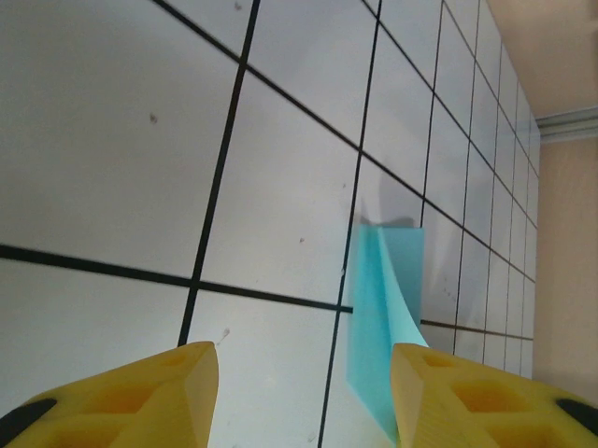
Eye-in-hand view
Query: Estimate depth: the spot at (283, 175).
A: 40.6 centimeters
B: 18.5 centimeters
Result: B
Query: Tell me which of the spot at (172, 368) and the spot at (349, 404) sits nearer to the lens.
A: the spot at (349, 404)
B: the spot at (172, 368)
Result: B
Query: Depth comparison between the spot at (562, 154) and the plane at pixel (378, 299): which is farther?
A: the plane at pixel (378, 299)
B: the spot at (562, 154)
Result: B
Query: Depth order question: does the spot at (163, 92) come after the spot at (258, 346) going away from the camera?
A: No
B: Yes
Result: A
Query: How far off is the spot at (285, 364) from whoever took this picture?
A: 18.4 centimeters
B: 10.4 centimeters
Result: A
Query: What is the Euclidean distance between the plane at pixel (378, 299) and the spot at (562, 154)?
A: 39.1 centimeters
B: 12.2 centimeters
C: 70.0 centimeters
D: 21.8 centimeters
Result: C
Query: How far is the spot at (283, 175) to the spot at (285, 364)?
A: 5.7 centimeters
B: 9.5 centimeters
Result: B
